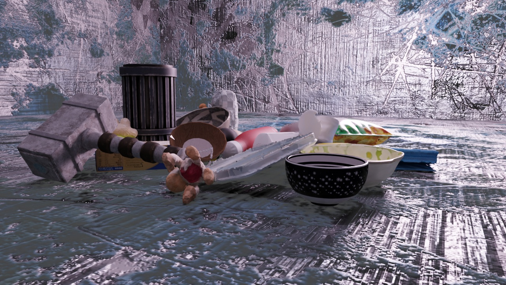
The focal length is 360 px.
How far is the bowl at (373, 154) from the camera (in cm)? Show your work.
Edges: (300, 151), (397, 164)
True size across the view ~ 18.4 cm
Size in pixels = sqrt((397 - 300)**2 + (164 - 151)**2) = 98 px
Distance from the camera = focal length * true size / size in pixels = 360 * 18.4 / 98 = 67.6 cm
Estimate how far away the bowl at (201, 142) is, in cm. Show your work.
Edges: (176, 126), (223, 151)
True size across the view ~ 10.9 cm
Size in pixels = sqrt((223 - 176)**2 + (151 - 126)**2) = 53 px
Distance from the camera = focal length * true size / size in pixels = 360 * 10.9 / 53 = 74.0 cm
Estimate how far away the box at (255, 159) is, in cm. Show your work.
Edges: (214, 174), (316, 141)
True size across the view ~ 19.7 cm
Size in pixels = sqrt((316 - 214)**2 + (174 - 141)**2) = 107 px
Distance from the camera = focal length * true size / size in pixels = 360 * 19.7 / 107 = 66.3 cm
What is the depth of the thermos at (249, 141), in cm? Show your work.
Edges: (220, 157), (276, 129)
True size across the view ~ 15.4 cm
Size in pixels = sqrt((276 - 220)**2 + (157 - 129)**2) = 63 px
Distance from the camera = focal length * true size / size in pixels = 360 * 15.4 / 63 = 88.0 cm
